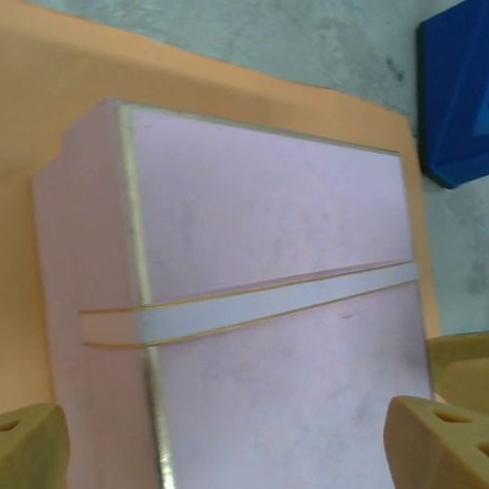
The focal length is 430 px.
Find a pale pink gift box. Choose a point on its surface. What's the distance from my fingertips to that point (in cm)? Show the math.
Where the fingertips would meet: at (222, 418), depth ≈ 9.4 cm
Pale pink gift box: at (229, 264), depth ≈ 12.5 cm
Forward = object depth - fingertip depth = 12.5 - 9.4 = 3.1 cm
Right of the fingertips ≈ 0.2 cm
Down from the fingertips ≈ -3.3 cm
Distance = √(forward² + right² + down²) = √(3.1² + 0.2² + (-3.3)²) = 4.5 cm
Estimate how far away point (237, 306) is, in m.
0.125
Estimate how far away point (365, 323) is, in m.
0.168
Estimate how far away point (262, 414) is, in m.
0.128
